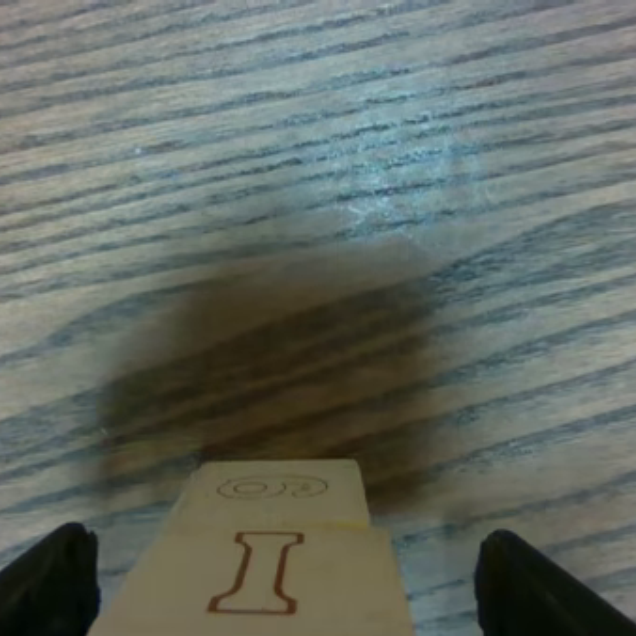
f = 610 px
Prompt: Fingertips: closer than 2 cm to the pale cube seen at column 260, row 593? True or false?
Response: false

